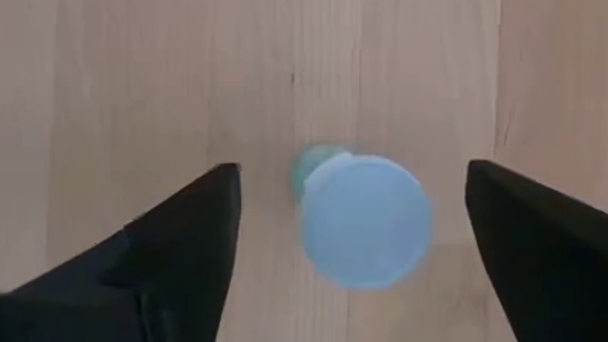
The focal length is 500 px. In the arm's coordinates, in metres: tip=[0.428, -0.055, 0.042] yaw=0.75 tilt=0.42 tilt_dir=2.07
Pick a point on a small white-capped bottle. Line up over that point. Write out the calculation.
Small white-capped bottle: at (359, 217)
Going straight down, the gripper lands at: (365, 186)
Error right in the image: about -0.003 m
Error up in the image: about -0.005 m
Image right, in the arm's axes = (cos(yaw), sin(yaw)) = (cos(0.75), sin(0.75)) = (0.732, 0.682)
Image up, in the arm's axes = (-sin(yaw), cos(yaw)) = (-0.682, 0.732)
Move = error right * image right + error up * image up = -0.003 * (0.732, 0.682) + (-0.005) * (-0.682, 0.732) = (0.001, -0.006) m
New position = tip + move = (0.428, -0.055) + (0.001, -0.006) = (0.429, -0.061) m
Distance to move = sqrt(0.001^2 + (-0.006)^2) = 0.006 m
Lined up before moving (within 0.02 m)? 0.006 < 0.02, so yes
